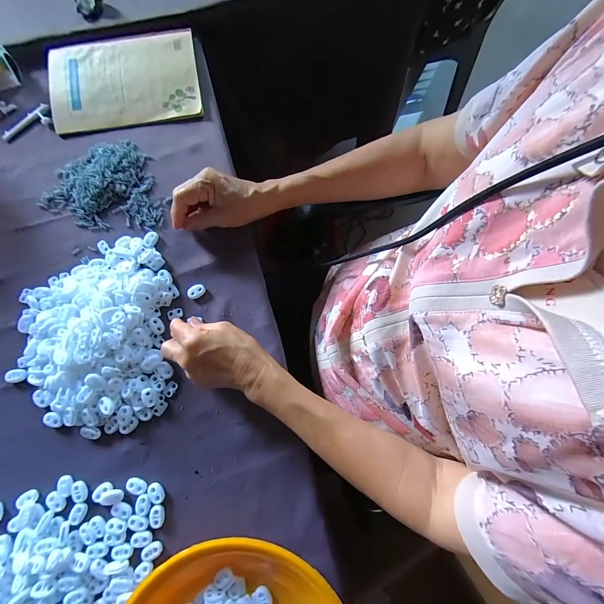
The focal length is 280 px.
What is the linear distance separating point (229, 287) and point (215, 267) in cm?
3.4

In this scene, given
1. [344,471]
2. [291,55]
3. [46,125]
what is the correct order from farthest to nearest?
[291,55] > [46,125] > [344,471]

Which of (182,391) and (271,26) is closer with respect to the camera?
(182,391)

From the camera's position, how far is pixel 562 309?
5.93 inches

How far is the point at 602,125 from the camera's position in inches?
5.81

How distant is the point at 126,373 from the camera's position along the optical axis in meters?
0.333

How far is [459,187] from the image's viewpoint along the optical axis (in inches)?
8.62

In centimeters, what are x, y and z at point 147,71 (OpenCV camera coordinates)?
(-22.4, -33.4, 41.7)

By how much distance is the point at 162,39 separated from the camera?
0.428 m

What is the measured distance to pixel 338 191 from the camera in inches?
14.35

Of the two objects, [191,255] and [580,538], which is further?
[191,255]

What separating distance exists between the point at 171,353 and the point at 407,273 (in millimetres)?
256

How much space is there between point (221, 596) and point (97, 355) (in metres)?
0.288

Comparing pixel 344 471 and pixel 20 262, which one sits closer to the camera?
pixel 344 471

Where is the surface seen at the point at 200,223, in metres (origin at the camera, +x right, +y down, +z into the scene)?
(-0.125, -0.097, 0.353)

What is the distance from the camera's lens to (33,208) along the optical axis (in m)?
0.389

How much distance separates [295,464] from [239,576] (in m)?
0.123

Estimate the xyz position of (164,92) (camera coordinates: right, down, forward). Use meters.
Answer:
(-0.200, -0.305, 0.417)

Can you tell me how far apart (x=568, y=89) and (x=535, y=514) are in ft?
0.841

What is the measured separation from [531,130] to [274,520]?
1.383ft

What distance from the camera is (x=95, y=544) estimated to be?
12.11 inches

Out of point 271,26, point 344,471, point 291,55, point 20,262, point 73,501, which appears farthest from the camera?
point 291,55

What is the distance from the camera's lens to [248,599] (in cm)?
29.3
